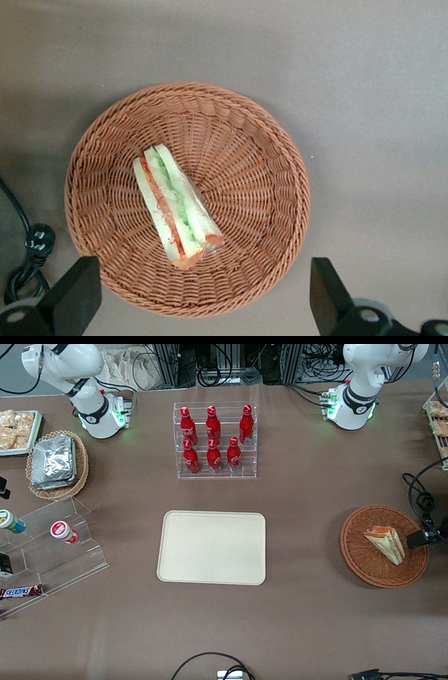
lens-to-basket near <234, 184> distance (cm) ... 46.6
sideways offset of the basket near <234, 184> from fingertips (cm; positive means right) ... 1.4
